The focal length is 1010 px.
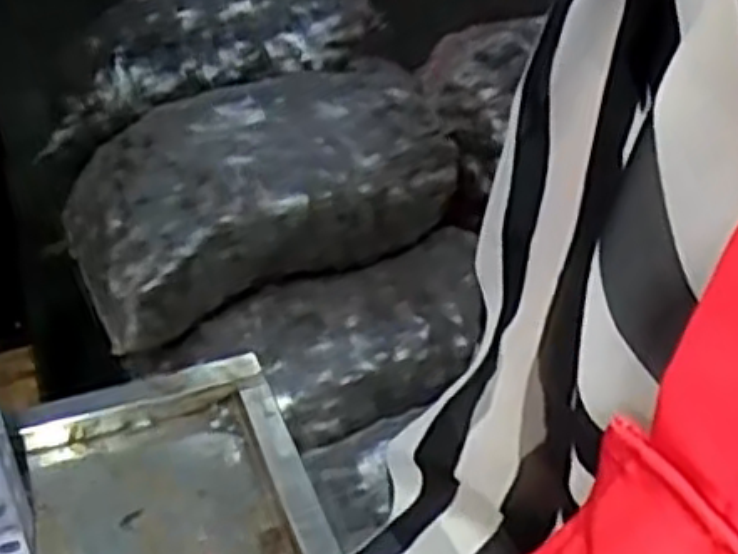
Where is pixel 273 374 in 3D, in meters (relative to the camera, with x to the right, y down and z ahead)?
(-0.126, 0.128, 1.326)

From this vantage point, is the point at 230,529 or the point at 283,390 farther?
the point at 283,390

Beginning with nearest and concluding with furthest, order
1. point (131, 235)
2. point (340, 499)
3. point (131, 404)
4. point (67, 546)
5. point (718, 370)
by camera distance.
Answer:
point (718, 370), point (67, 546), point (131, 404), point (340, 499), point (131, 235)

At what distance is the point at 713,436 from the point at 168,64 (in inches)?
54.70

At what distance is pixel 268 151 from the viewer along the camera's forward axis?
1.328m

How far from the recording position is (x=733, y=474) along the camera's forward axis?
0.207 meters

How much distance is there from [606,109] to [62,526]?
410mm

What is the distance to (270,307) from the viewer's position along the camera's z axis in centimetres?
136.5

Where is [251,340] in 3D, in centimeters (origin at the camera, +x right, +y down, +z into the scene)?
(-15.6, 8.4, 133.8)

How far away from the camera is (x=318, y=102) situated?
1370mm

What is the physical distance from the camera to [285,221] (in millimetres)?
1320

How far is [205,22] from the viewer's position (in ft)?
4.994

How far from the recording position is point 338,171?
52.95 inches

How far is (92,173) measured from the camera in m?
1.330

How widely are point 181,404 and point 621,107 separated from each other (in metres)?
0.425

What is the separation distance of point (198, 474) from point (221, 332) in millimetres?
768

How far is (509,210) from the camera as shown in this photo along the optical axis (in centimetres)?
30.0

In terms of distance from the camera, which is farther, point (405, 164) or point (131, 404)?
point (405, 164)

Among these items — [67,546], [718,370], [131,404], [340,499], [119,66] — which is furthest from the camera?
[119,66]

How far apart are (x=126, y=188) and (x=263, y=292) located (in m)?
0.227

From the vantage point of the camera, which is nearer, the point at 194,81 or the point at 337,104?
the point at 337,104

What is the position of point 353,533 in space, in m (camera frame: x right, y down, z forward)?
(-0.017, 0.290, 1.137)
